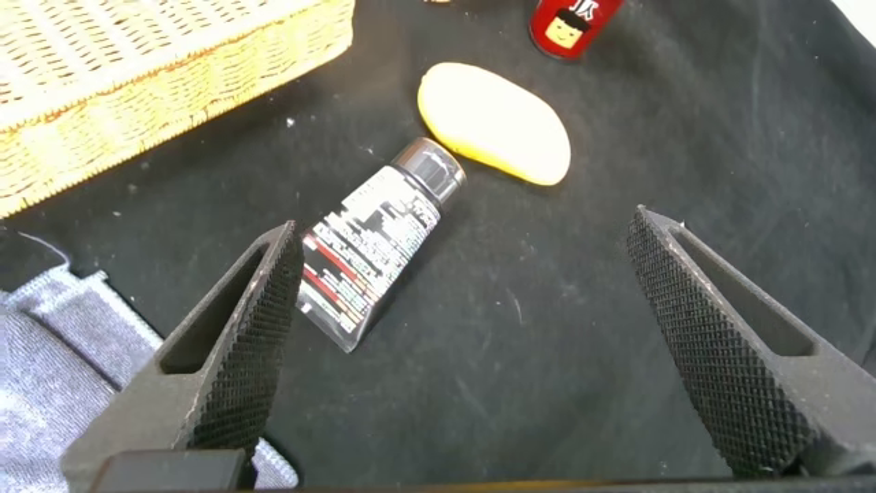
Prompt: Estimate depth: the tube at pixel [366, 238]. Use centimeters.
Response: 26.3

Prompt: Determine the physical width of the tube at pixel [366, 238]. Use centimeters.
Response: 5.3

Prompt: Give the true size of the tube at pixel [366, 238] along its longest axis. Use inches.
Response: 5.1

